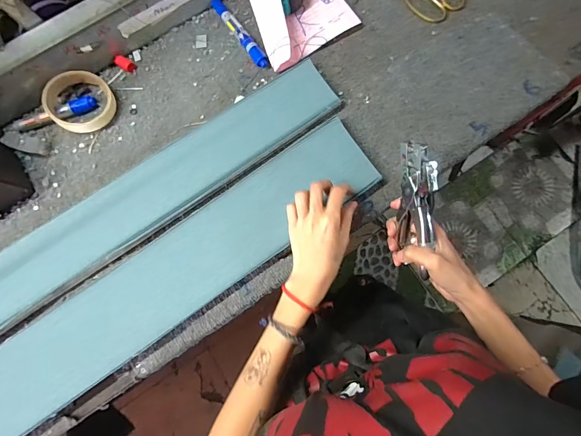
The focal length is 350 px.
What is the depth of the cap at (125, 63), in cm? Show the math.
Opposite edges: (115, 56), (135, 71)
Actual span across the view: about 3.8 cm
Span in pixels = sqrt((135 - 115)^2 + (71 - 56)^2) = 25 px
Depth = focal length * actual span / span in pixels = 350 * 3.8 / 25 = 53.2 cm
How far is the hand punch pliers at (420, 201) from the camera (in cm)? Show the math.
Opposite edges: (421, 143), (417, 244)
Actual span across the view: about 12.2 cm
Span in pixels = sqrt((421 - 417)^2 + (244 - 143)^2) = 101 px
Depth = focal length * actual span / span in pixels = 350 * 12.2 / 101 = 42.3 cm
